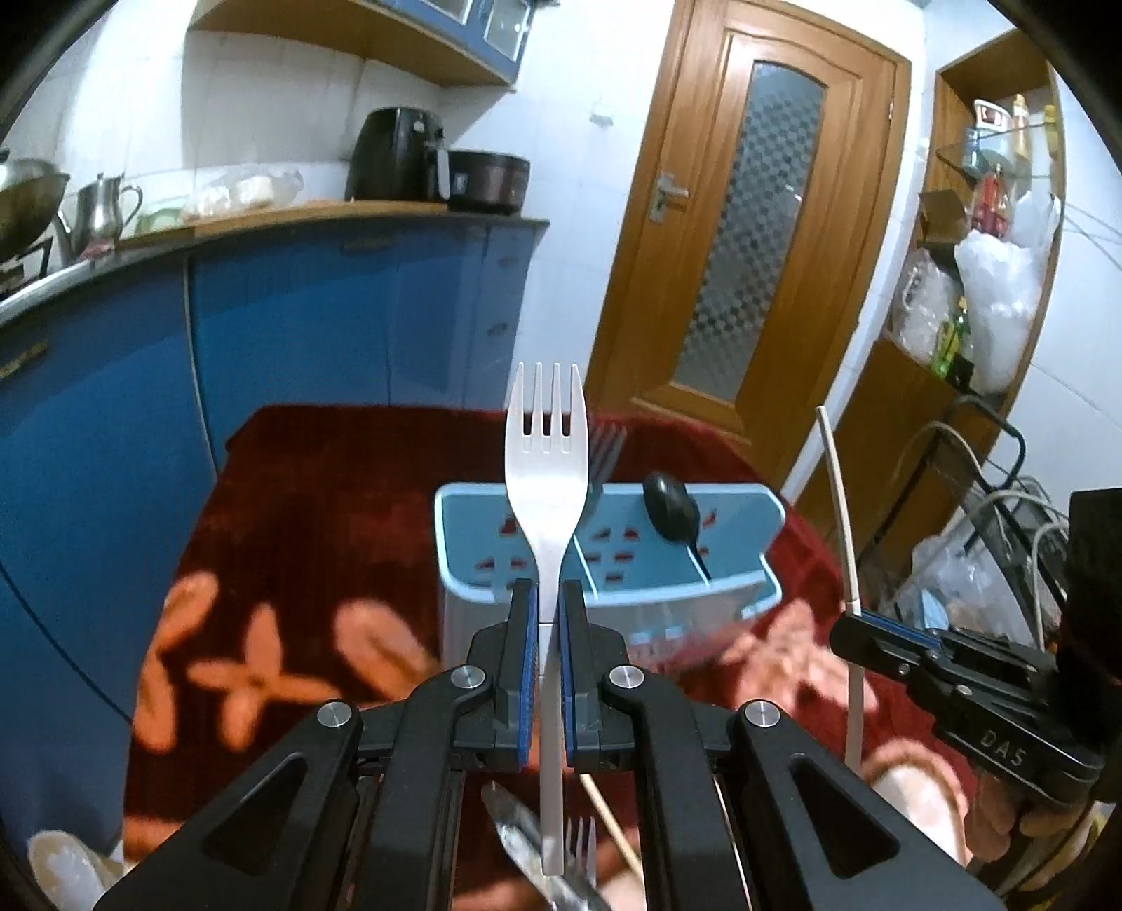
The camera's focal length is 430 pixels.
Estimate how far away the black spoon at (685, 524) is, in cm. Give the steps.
Actual size ≈ 2.3 cm
Opposite edges: (661, 536), (700, 517)
Apparent size = √((700 - 661)² + (536 - 517)²) = 43 px
Depth = focal length × actual size / apparent size = 430 × 2.3 / 43 = 23.0 cm
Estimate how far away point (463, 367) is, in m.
1.249
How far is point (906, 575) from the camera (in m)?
0.519
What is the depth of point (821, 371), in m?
1.268
